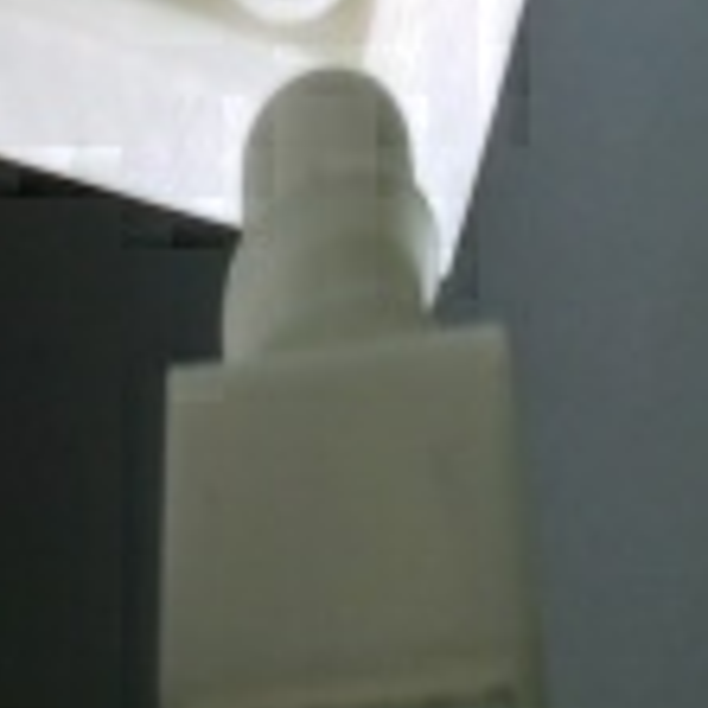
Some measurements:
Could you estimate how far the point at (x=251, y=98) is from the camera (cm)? 18.5
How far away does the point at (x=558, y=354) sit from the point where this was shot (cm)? 25.9
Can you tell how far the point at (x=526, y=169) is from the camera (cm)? 23.4
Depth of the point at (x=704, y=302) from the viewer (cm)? 25.5
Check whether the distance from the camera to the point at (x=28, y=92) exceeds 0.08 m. Yes
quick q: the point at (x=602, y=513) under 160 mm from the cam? No
